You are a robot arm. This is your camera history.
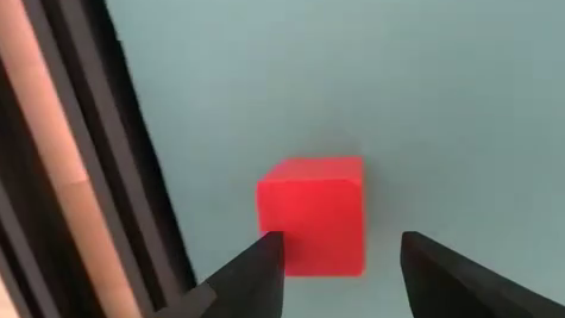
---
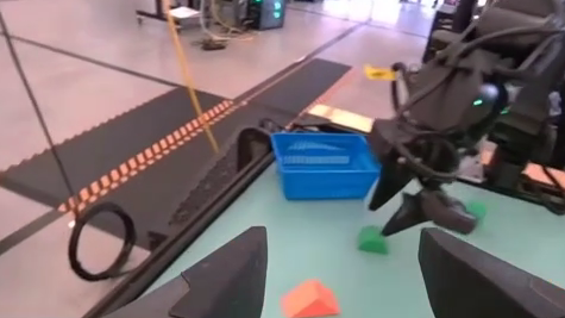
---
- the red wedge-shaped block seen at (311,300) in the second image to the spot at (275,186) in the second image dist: 22.9cm
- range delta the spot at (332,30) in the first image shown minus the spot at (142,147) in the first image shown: -2.5cm
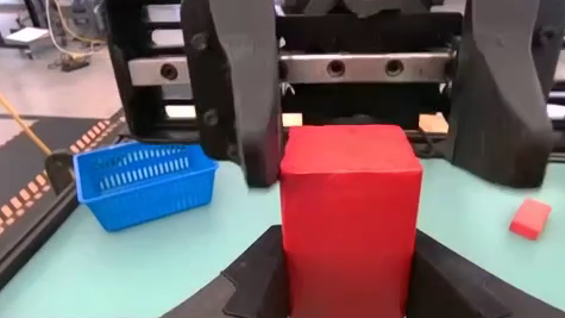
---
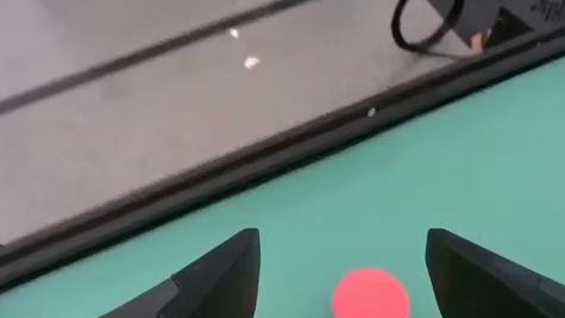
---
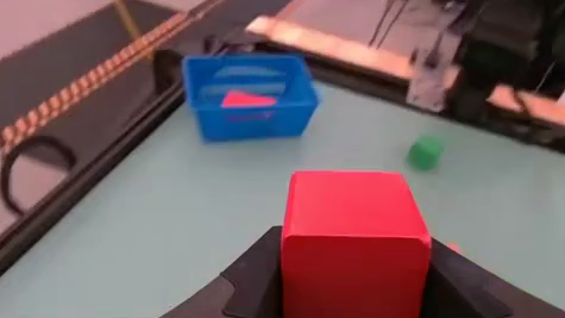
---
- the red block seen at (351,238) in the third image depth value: 8.7cm
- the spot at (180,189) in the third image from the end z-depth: 45.6cm
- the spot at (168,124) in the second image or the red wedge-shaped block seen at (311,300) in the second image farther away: The spot at (168,124) in the second image
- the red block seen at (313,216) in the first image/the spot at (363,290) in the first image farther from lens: The spot at (363,290) in the first image
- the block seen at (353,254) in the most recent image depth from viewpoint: 7.8cm
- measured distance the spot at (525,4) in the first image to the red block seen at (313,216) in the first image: 8.1cm
